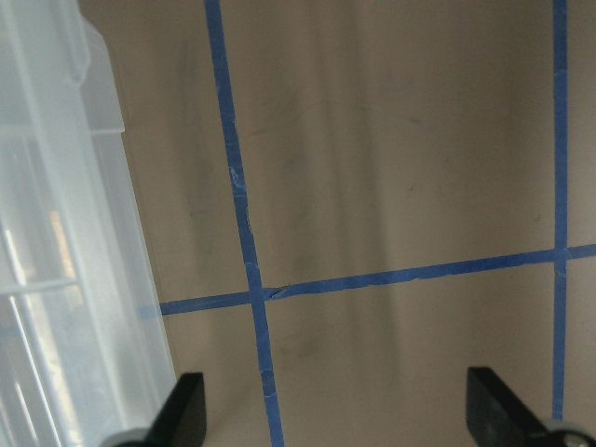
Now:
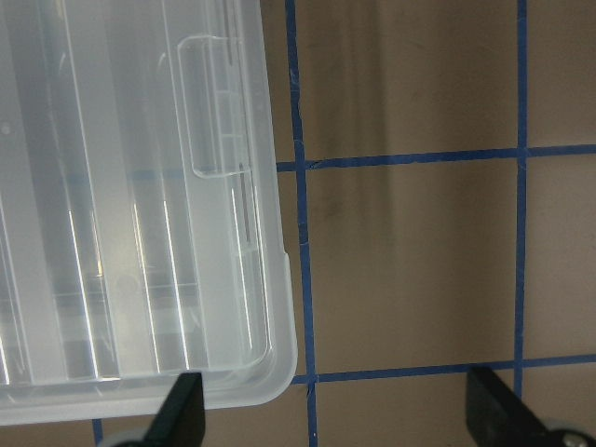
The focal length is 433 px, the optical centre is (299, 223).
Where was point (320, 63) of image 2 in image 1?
[274, 155]
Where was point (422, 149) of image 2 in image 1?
[425, 261]
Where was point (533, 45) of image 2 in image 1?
[577, 107]
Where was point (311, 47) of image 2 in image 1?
[259, 132]
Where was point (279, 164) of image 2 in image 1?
[226, 297]
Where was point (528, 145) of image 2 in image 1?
[569, 245]
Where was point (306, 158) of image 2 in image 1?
[265, 286]
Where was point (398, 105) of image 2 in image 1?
[389, 205]
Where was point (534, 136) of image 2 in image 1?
[577, 234]
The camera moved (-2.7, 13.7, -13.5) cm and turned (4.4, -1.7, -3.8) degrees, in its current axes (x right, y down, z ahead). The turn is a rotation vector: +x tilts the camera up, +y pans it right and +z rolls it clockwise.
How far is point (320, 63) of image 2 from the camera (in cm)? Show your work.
In image 1: (274, 155)
Lens distortion: small
Corrected for the turn = (274, 155) rotated by (-4.4, 1.7, 3.8) degrees = (290, 188)
Disparity in y = 188 - 63 = 125 px
Pixels from centre = 188 - 223 = -35 px
Depth = (focal length * move down - pixels from centre * move ahead) / disparity = (433 * 13.7 - (-35) * (-13.5)) / 125 = (5932.1 - 472.5) / 125 = 5459.6 / 125 = 43.7 cm
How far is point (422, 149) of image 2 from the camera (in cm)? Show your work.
In image 1: (425, 261)
Lens distortion: small
Corrected for the turn = (425, 261) rotated by (-4.4, 1.7, 3.8) degrees = (436, 304)
Disparity in y = 304 - 149 = 155 px
Pixels from centre = 304 - 223 = 81 px
Depth = (focal length * move down - pixels from centre * move ahead) / disparity = (433 * 13.7 - 81 * (-13.5)) / 155 = (5932.1 - (-1093.5)) / 155 = 7025.6 / 155 = 45.3 cm
